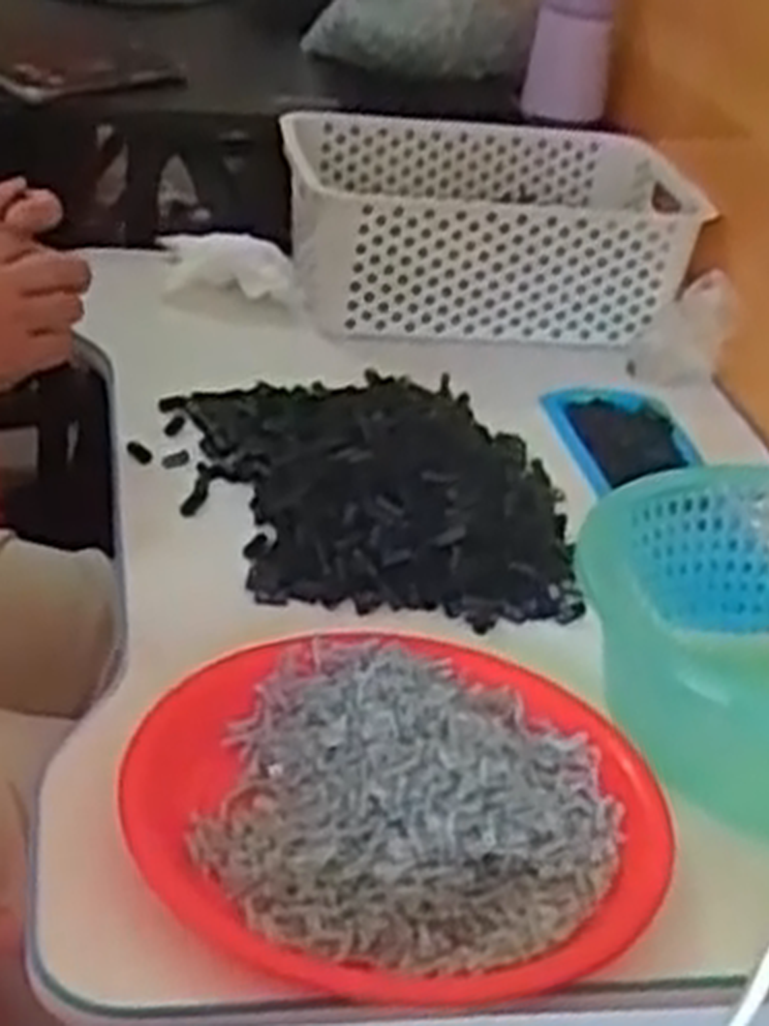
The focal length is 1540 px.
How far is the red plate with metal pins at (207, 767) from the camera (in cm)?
66.5
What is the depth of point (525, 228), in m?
1.121
